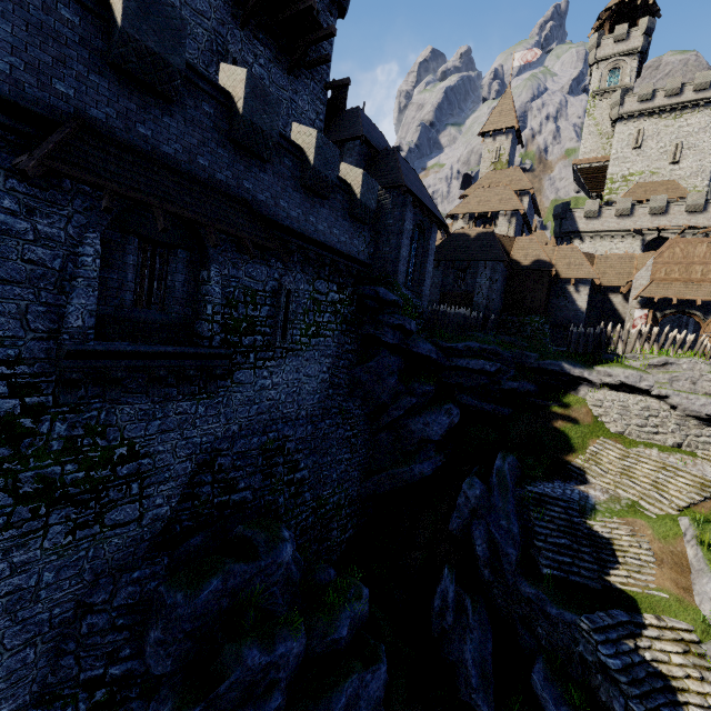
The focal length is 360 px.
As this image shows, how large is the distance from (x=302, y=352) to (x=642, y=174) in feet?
171

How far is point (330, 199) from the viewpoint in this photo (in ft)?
45.8

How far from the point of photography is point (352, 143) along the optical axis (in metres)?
20.5

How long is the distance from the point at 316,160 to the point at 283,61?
10.8 m

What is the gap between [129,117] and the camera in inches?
311

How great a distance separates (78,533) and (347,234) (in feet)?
43.2

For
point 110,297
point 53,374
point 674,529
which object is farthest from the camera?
point 674,529

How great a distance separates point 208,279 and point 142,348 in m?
2.88

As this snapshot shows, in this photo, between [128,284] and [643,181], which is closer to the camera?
[128,284]

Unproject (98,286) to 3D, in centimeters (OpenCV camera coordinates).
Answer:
(-618, -167, 855)

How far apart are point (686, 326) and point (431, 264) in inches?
1186

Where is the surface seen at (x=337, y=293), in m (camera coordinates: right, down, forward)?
(-0.82, -2.75, 15.85)

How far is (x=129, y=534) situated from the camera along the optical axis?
31.7ft

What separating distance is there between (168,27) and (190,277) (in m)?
5.62

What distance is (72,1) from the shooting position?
684 centimetres

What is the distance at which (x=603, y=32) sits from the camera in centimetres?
4762

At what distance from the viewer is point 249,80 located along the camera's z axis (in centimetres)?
966

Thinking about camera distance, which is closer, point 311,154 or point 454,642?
point 311,154

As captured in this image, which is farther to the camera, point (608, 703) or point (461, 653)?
point (461, 653)

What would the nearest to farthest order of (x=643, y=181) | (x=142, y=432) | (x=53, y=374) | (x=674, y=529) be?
(x=53, y=374)
(x=142, y=432)
(x=674, y=529)
(x=643, y=181)

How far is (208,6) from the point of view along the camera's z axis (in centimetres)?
1483

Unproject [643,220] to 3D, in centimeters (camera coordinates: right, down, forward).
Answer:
(3168, -1483, 3906)

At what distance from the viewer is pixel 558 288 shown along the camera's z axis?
30.7 meters
